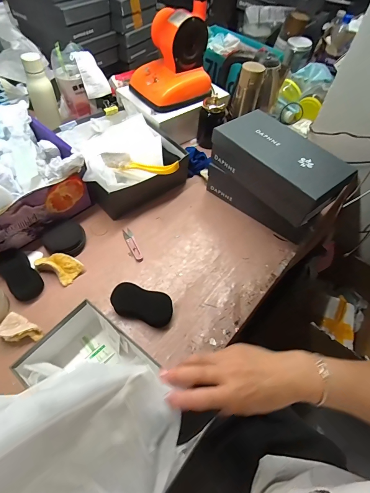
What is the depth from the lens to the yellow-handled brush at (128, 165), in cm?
71.8
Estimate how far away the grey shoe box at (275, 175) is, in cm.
67.7
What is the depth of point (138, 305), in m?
0.58
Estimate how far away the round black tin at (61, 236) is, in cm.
67.4
